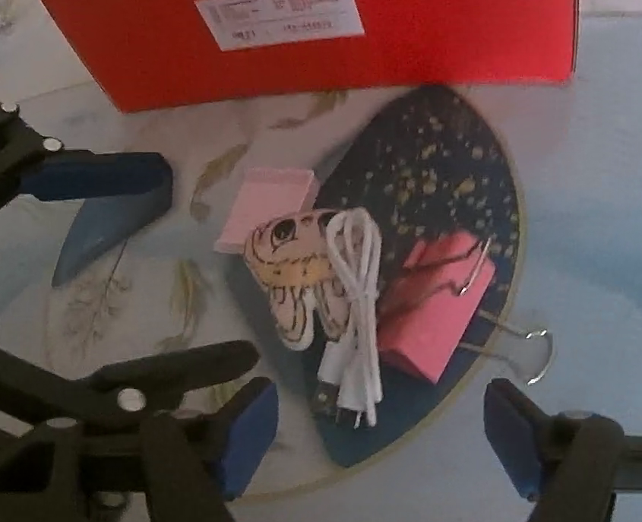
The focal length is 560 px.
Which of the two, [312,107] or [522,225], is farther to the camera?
[312,107]

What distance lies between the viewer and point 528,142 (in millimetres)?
241

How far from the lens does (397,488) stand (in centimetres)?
18.2

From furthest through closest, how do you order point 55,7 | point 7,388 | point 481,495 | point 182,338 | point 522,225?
point 55,7, point 182,338, point 522,225, point 481,495, point 7,388

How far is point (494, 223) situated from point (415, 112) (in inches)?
3.13

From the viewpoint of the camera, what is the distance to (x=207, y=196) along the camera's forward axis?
28.7cm

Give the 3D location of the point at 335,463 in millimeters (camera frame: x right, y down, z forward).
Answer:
(4, 73, 195)

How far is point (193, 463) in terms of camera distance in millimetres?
79

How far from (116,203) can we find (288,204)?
4.54 inches

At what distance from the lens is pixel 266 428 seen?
0.120 metres

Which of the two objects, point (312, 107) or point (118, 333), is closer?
point (118, 333)

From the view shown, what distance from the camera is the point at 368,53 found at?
0.877 ft

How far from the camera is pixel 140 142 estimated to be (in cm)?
33.1

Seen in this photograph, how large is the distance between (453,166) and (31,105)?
0.359 m

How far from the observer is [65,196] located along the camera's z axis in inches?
7.69

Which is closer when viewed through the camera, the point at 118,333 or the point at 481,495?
the point at 481,495

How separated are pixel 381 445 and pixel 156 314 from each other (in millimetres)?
124

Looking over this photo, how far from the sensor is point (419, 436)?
0.623 ft

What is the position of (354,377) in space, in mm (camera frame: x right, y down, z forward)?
(11, 39, 187)

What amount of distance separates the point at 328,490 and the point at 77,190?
14.2 centimetres

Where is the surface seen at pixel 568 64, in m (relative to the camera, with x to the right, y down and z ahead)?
(0.117, -0.095, 0.241)

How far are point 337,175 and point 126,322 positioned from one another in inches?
4.85

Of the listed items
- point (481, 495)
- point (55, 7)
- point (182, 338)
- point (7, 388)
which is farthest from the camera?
point (55, 7)
